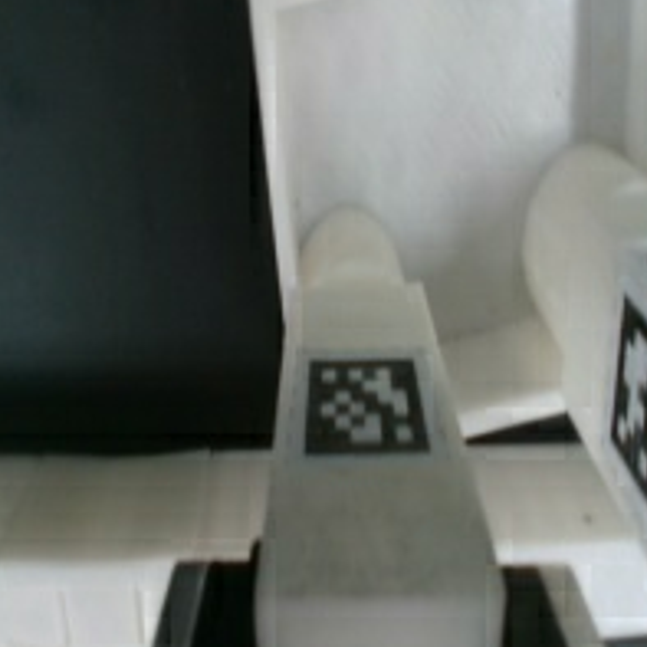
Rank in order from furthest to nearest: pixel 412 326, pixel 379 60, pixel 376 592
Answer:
pixel 379 60, pixel 412 326, pixel 376 592

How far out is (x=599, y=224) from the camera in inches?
4.77

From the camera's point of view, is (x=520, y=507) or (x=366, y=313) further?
(x=520, y=507)

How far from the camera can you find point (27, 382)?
0.159 m

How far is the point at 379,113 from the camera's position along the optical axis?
14.4 centimetres

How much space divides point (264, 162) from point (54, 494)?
0.273ft

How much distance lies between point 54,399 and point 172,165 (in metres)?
0.057

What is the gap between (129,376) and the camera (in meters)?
0.160

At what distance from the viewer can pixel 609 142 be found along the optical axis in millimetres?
148

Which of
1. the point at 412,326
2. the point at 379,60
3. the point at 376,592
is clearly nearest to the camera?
the point at 376,592

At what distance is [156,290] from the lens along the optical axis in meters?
0.154

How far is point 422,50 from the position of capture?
14.0 centimetres

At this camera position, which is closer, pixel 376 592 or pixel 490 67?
pixel 376 592

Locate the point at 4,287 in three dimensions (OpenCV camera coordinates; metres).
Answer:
(-0.092, -0.006, 0.152)

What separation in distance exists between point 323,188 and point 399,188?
0.071 ft

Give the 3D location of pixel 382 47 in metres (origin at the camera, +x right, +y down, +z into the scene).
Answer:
(0.016, -0.042, 0.140)

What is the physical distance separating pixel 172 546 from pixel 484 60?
0.114 m

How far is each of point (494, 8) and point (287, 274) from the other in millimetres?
69

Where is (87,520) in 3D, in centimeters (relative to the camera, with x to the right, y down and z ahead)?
(-6.7, 3.2, 15.0)

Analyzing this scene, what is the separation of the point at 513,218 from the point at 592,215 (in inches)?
1.09

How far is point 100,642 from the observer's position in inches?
5.77

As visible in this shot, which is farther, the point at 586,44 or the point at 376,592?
the point at 586,44

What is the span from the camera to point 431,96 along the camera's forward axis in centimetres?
14.3
